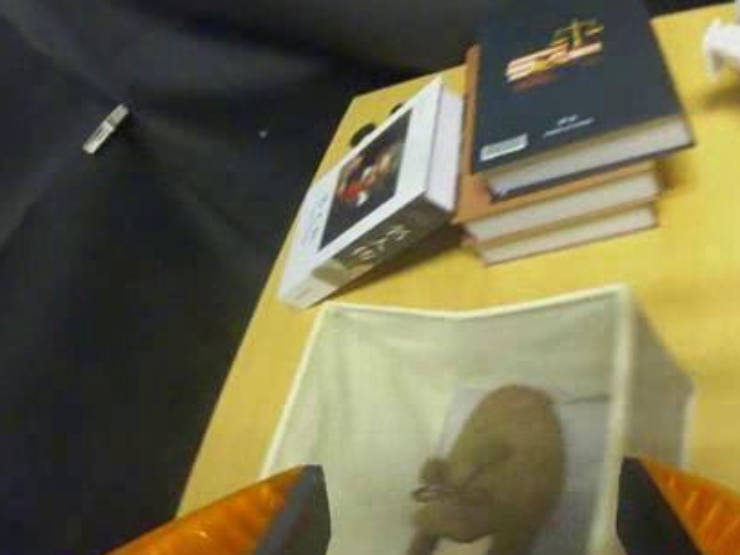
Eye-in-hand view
Which has the larger depth value, the open storage box at (477, 508) or pixel (38, 356)? Use a full sentence.
Of the open storage box at (477, 508) and pixel (38, 356), the one with the larger depth is pixel (38, 356).
Which has the larger depth value, pixel (548, 104) or pixel (178, 407)? Use a full sentence.
Of pixel (548, 104) and pixel (178, 407), the one with the larger depth is pixel (178, 407).
Which has the larger depth value, pixel (57, 29) or pixel (436, 204)? Use a full sentence.
Of pixel (57, 29) and pixel (436, 204), the one with the larger depth is pixel (57, 29).
Where along the depth axis is pixel (225, 193), counting from the camera in centimetres? Round it. Use a full sentence.
The estimated depth of pixel (225, 193) from the camera is 107 cm.
